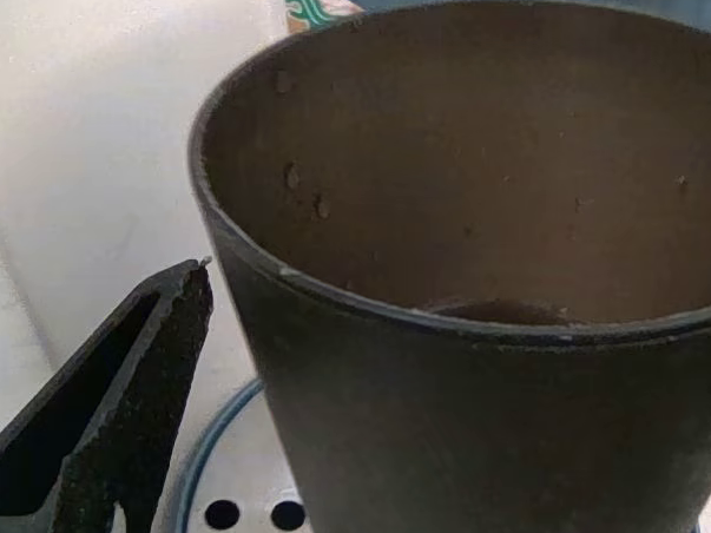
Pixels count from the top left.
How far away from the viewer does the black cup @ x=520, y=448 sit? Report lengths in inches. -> 3.4 in.
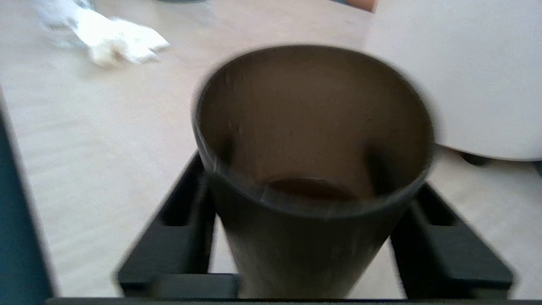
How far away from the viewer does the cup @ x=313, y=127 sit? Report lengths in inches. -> 5.9 in.
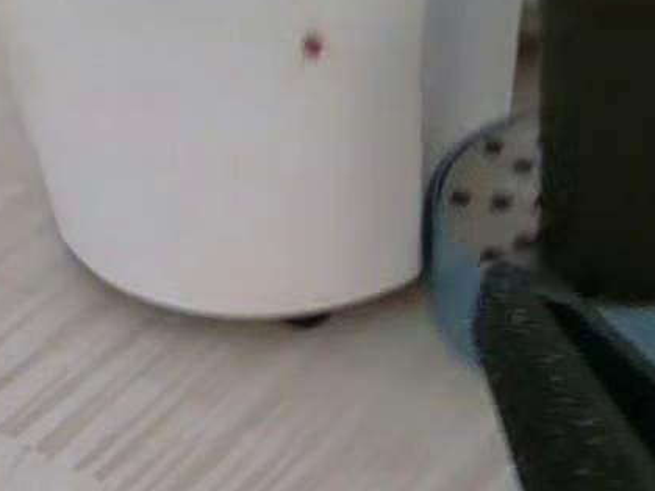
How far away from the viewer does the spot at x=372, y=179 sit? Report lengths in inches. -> 15.7 in.
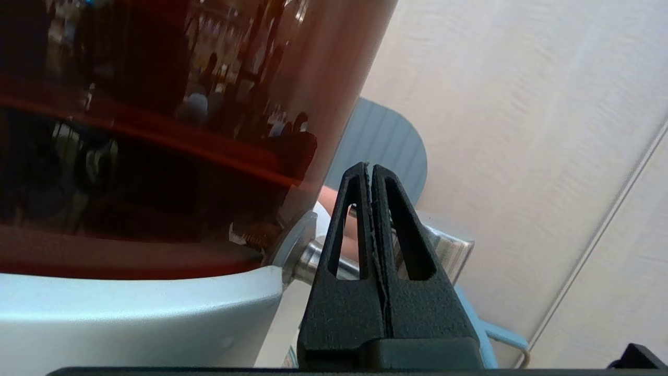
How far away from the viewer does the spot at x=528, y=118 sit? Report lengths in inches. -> 38.4 in.
